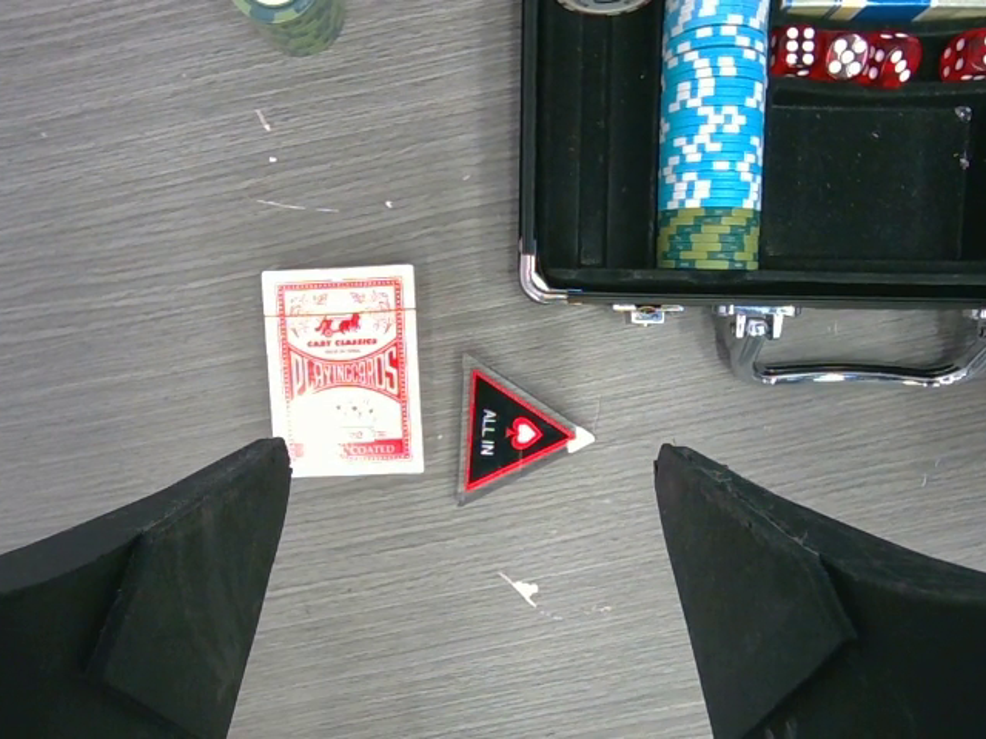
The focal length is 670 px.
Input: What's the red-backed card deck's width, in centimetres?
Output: I'd estimate 6.5 cm.
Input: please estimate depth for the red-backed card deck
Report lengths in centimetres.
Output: Maybe 28.8 cm.
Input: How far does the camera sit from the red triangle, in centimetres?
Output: Close to 30.0 cm.
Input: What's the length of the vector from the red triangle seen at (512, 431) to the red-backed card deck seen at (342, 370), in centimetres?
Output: About 8.0 cm.
